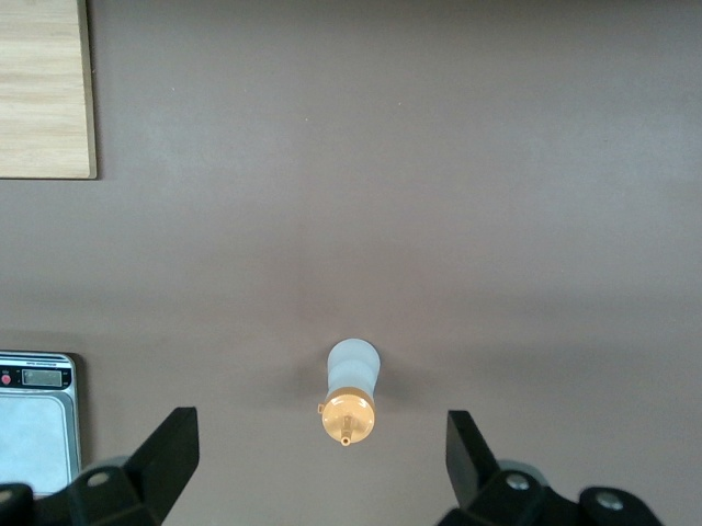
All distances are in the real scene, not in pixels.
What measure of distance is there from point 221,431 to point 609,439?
0.542 meters

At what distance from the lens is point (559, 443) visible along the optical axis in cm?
58.3

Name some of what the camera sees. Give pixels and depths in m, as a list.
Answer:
- bottle [352, 390]: 0.435 m

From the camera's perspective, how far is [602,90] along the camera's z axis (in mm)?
517

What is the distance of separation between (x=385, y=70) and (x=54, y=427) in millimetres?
646

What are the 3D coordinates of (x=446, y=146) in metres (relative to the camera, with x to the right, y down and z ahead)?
(0.118, -0.149, 0.534)

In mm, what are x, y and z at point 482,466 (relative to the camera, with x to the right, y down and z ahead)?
(35, 55, 114)

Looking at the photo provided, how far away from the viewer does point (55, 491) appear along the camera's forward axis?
0.585 meters

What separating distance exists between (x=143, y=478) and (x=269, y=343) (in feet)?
1.551

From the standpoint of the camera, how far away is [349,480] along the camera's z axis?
604mm

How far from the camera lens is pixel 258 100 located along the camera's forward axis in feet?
1.754

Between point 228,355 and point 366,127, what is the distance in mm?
357

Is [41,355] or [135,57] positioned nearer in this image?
[135,57]

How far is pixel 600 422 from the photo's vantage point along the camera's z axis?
0.577m

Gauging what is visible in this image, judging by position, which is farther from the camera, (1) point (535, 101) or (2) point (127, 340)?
(2) point (127, 340)

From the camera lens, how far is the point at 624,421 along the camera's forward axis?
22.66 inches

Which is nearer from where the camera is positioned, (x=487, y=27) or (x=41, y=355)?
(x=487, y=27)

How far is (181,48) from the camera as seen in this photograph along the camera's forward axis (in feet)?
1.735
